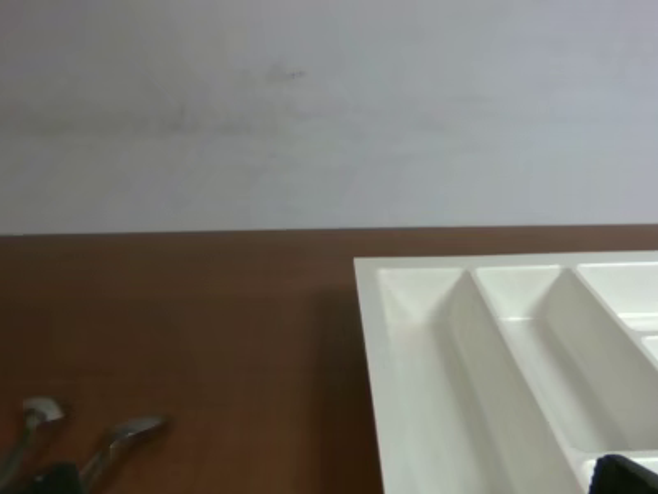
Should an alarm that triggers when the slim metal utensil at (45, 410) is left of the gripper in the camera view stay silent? No.
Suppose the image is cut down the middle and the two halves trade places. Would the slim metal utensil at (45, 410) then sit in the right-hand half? Yes.
